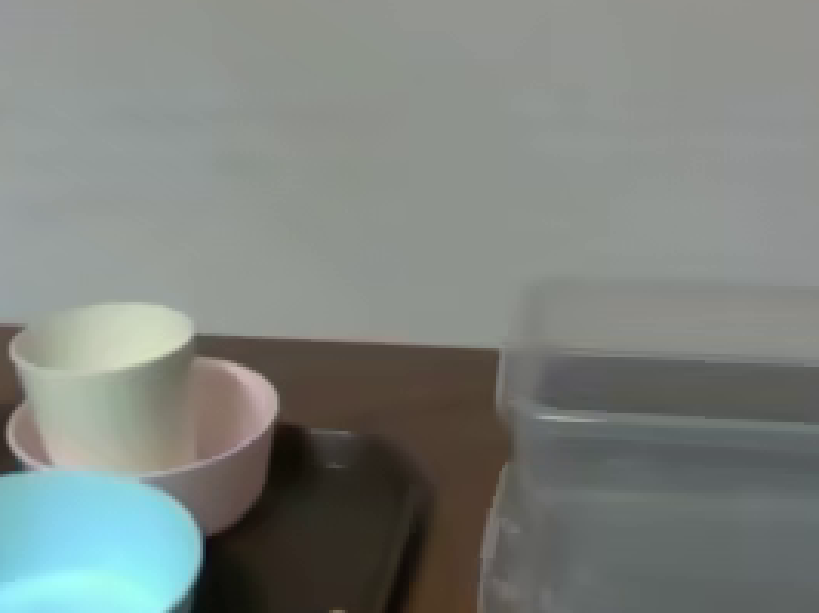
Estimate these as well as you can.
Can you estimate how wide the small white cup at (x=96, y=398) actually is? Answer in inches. The small white cup at (x=96, y=398): about 2.6 inches.
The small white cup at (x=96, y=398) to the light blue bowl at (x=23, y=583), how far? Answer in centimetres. Just about 7.7 centimetres.
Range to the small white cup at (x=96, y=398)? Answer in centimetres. I'd estimate 39.5 centimetres.
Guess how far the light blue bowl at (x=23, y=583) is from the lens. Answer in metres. Approximately 0.388 metres.
